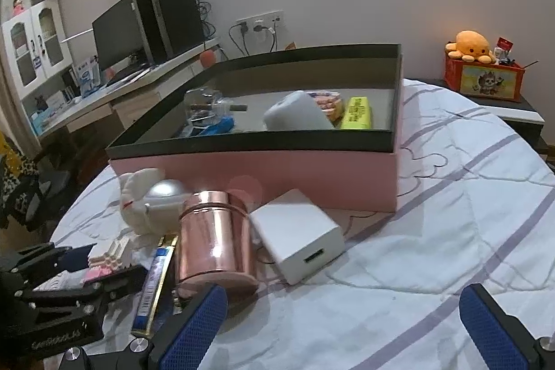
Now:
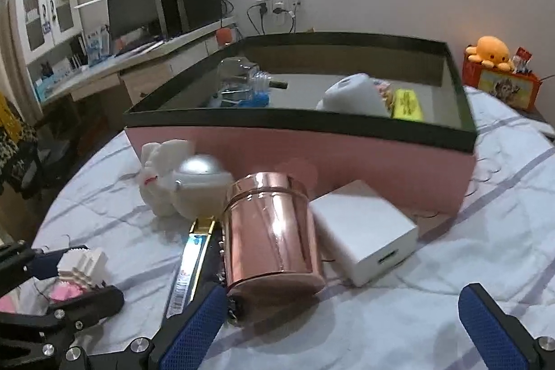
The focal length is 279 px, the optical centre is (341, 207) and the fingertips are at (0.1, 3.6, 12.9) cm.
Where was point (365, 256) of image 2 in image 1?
[287, 256]
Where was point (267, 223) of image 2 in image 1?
[206, 233]
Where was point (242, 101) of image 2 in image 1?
[209, 126]
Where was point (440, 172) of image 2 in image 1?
[368, 174]
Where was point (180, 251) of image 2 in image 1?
[152, 262]
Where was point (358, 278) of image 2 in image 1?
[289, 276]
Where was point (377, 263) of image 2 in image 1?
[303, 262]
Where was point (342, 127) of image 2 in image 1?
[276, 144]
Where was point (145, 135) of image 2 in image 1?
[124, 165]
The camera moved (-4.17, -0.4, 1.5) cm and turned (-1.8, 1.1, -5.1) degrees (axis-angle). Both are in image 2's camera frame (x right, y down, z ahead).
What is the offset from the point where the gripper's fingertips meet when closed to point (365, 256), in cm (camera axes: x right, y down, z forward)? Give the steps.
In image 1: (287, 256)
Lens distortion: small
With the camera's turn undone = (287, 256) rotated by (1.8, -1.1, 5.1) degrees = (278, 242)
Disparity in x = 278 − 365 = -87 px
Pixels from centre = 278 − 341 = -63 px
Depth = (focal length × move right − pixels from centre × move ahead) / disparity = (279 × (-4.17) − (-63) × 1.5) / (-87) = (-1163.43 − (-94.5)) / (-87) = -1068.93 / (-87) = 12.3 cm
Right of the camera = (x − centre x) × depth / focal length = (365 − 341) × 12.3 / 279 = 1.1 cm
Down from the camera = (y − centre y) × depth / focal length = (256 − 207) × 12.3 / 279 = 2.2 cm
From the fingertips = (right, down, depth) − fingertips = (1.1, 2.2, 12.3) − (0.1, 3.6, 12.9) = (1.0, -1.4, -0.6) cm
Between the fingers? maybe
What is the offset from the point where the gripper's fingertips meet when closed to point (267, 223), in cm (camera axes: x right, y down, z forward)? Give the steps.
In image 1: (206, 233)
Lens distortion: too large to triangulate
Depth ≈ 11.2 cm
Right of the camera = (x − centre x) × depth / focal length = (267 − 341) × 11.2 / 279 = -3.0 cm
Down from the camera = (y − centre y) × depth / focal length = (223 − 207) × 11.2 / 279 = 0.6 cm
From the fingertips = (right, down, depth) − fingertips = (-3.0, 0.6, 11.2) − (0.1, 3.6, 12.9) = (-3.1, -3.0, -1.7) cm
Between the fingers? no
